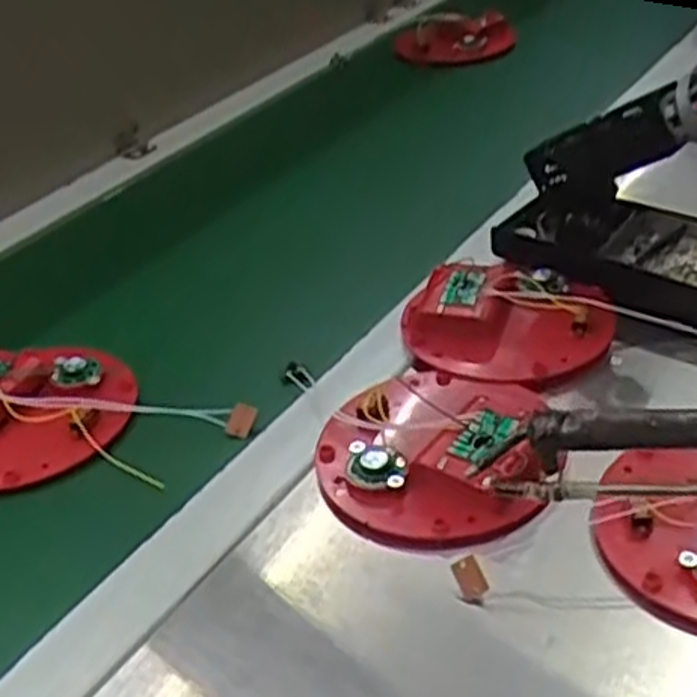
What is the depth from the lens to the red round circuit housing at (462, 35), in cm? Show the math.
Opposite edges: (394, 42), (517, 36)
True size across the line of sight ~ 13.4 cm
Size in the image = sqrt((517 - 394)**2 + (42 - 36)**2) = 123 px
Focal length ~ 940 px
Depth = focal length * true size / size in the image = 940 * 13.4 / 123 = 102.4 cm
